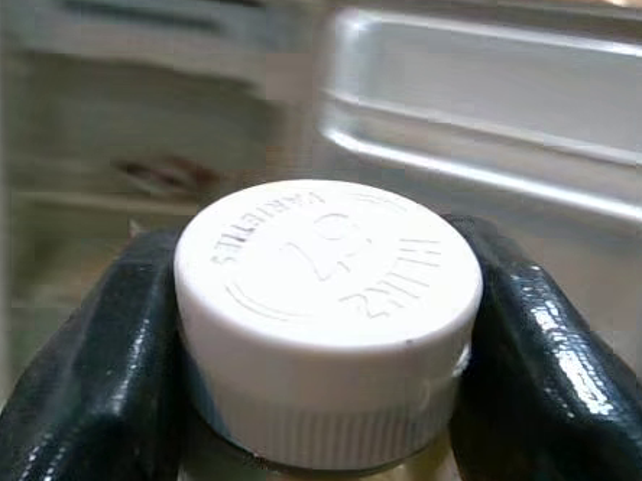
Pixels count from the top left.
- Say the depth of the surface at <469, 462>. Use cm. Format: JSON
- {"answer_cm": 7.8}
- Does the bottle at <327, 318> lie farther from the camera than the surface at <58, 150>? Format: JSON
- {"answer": false}
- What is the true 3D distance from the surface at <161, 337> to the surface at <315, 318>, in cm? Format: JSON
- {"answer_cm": 1.7}
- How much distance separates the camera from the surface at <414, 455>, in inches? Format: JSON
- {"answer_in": 2.8}
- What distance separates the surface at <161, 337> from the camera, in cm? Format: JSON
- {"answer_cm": 6.4}
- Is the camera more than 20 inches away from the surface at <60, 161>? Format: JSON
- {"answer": true}
